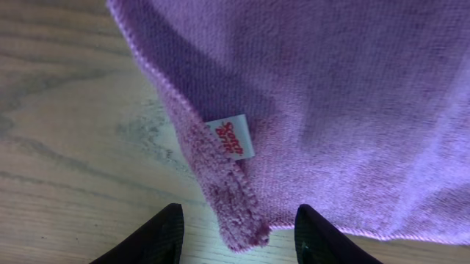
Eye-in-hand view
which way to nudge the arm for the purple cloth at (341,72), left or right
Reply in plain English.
From the hand's current position, the purple cloth at (341,72) is to the right.

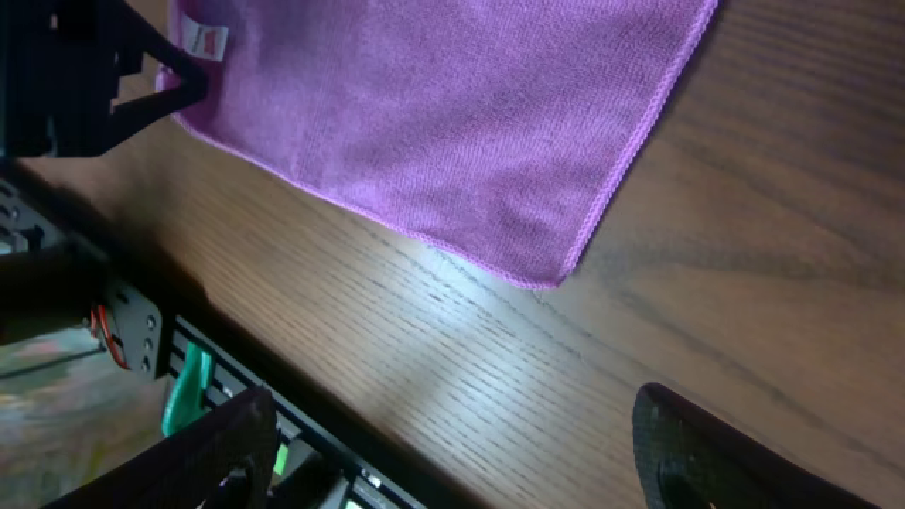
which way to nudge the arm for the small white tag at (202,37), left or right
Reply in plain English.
From the hand's current position, the small white tag at (202,37) is to the left.

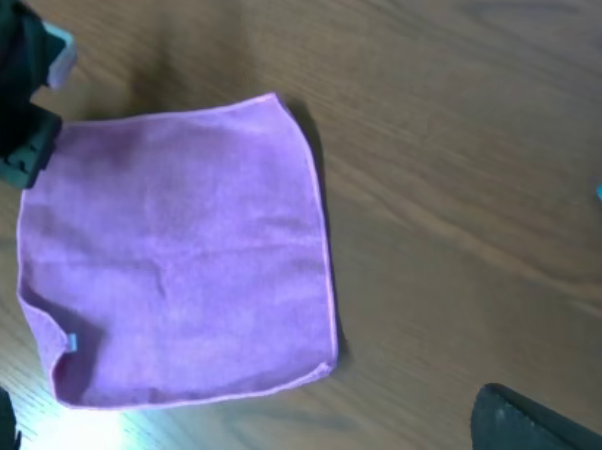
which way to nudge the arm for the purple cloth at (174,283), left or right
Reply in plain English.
From the hand's current position, the purple cloth at (174,283) is to the left.

